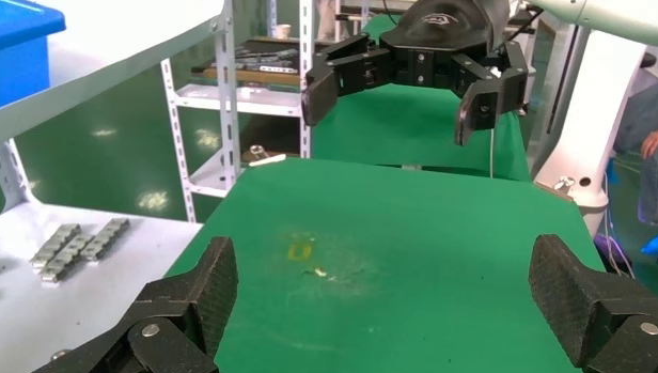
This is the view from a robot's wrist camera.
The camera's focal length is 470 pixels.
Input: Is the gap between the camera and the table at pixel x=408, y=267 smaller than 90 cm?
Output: yes
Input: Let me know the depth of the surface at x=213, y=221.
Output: The depth is 69.4 cm.
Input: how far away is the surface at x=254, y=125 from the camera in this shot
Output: About 278.3 cm from the camera.
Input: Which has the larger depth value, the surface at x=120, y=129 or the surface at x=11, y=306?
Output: It's the surface at x=120, y=129.
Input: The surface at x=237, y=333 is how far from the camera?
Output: Around 50.9 cm.
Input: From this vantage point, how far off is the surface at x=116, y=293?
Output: I'd say 70.5 cm.
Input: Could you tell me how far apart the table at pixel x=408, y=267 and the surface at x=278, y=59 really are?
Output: Roughly 114.4 cm in a straight line.
